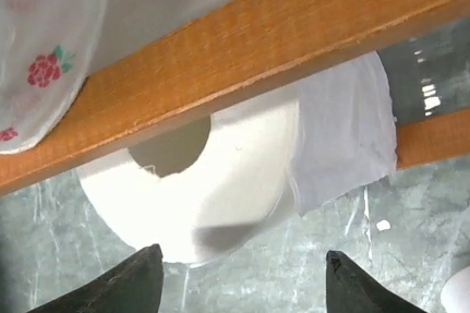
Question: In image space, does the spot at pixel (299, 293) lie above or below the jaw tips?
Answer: below

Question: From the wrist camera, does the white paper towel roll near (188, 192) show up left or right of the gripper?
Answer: left

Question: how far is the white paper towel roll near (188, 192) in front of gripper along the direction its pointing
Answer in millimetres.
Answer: 22

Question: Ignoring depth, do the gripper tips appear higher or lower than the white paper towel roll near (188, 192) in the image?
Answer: lower

